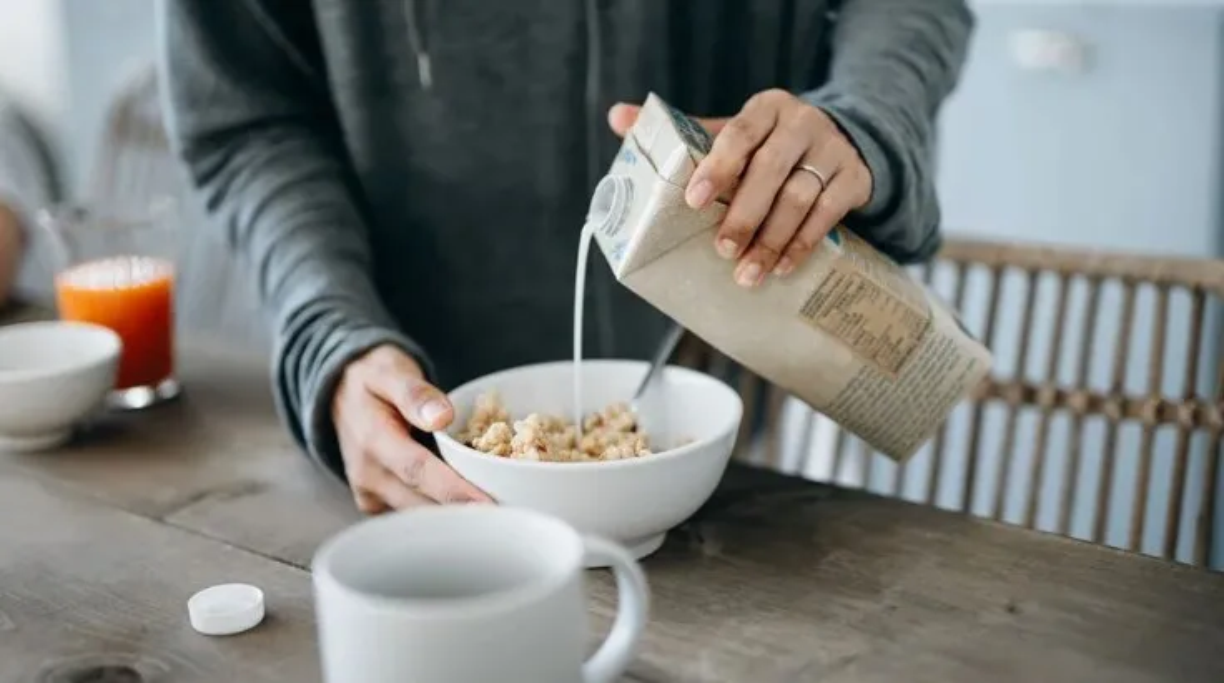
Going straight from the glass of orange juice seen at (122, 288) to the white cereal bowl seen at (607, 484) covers 0.469 m.
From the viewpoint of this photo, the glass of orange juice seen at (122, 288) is 1.376 m away.
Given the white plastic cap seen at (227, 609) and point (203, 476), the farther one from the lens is point (203, 476).
